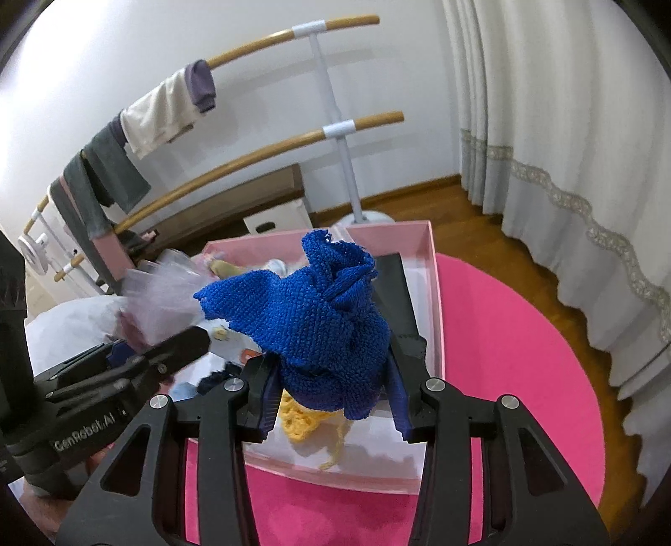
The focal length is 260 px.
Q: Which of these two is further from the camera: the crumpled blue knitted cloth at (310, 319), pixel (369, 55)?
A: pixel (369, 55)
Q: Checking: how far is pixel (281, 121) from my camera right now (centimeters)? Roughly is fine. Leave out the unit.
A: 119
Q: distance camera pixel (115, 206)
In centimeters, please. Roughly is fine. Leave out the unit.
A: 105
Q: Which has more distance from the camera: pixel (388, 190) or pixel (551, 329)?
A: pixel (388, 190)
